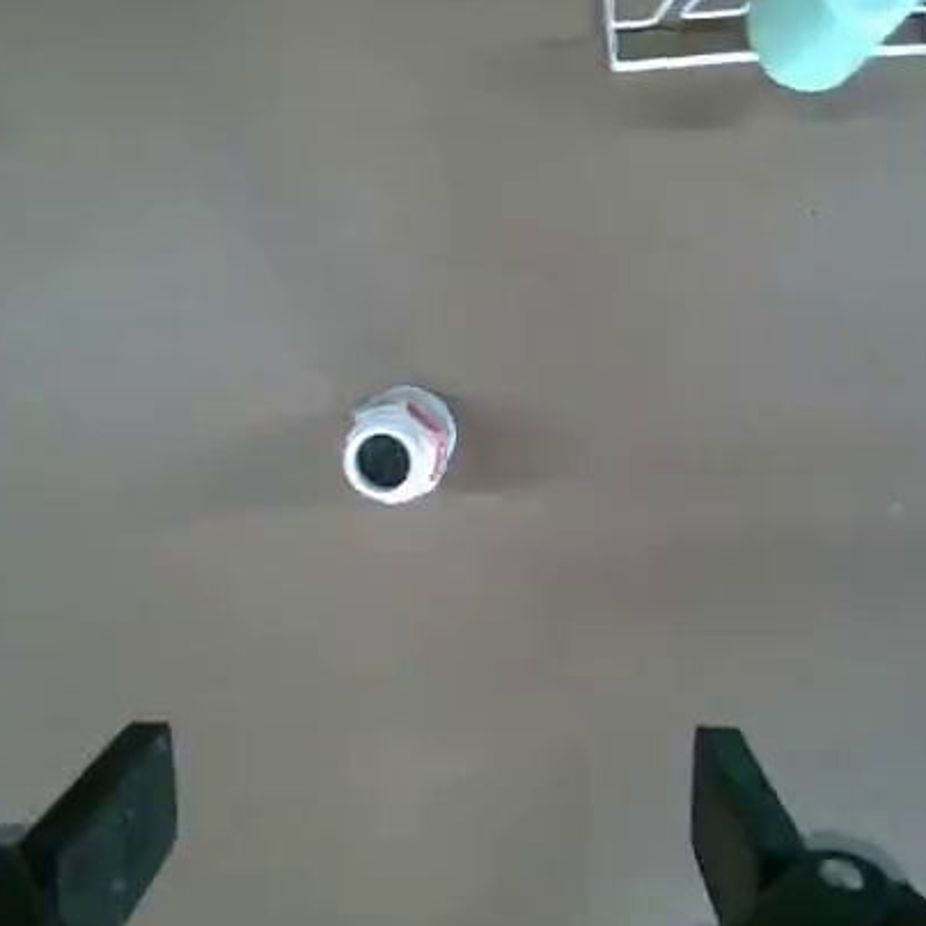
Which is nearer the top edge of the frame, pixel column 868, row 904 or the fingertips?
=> the fingertips
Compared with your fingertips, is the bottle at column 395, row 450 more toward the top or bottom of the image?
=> top
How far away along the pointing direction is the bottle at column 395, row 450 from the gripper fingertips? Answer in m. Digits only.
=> 0.302
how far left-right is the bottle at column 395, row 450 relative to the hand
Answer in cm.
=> left by 4.4
